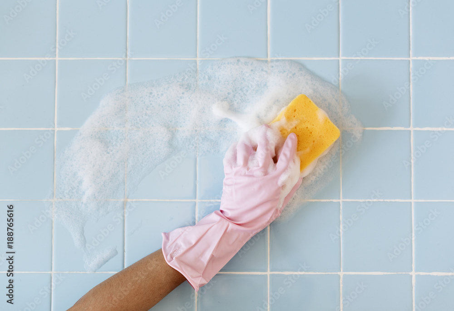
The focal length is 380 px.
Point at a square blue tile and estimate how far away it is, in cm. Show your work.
Pixel: (307, 239)
Edges: (270, 269), (339, 211)
Apparent span = sqrt((339 - 270)^2 + (269 - 211)^2) = 90 px
True span: about 13.5 cm
Depth = focal length * true span / apparent span = 380 * 13.5 / 90 = 57.0 cm
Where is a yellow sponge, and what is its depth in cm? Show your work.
Pixel: (307, 128)
Edges: (292, 100), (322, 154)
Apparent span = sqrt((322 - 292)^2 + (154 - 100)^2) = 62 px
True span: about 8.9 cm
Depth = focal length * true span / apparent span = 380 * 8.9 / 62 = 54.5 cm
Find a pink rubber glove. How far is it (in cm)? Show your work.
Pixel: (237, 205)
Edges: (184, 275), (293, 134)
Apparent span = sqrt((293 - 184)^2 + (275 - 134)^2) = 178 px
True span: about 25.2 cm
Depth = focal length * true span / apparent span = 380 * 25.2 / 178 = 53.8 cm
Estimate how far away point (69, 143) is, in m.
0.58
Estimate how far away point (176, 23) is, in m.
0.58
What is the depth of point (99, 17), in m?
0.58
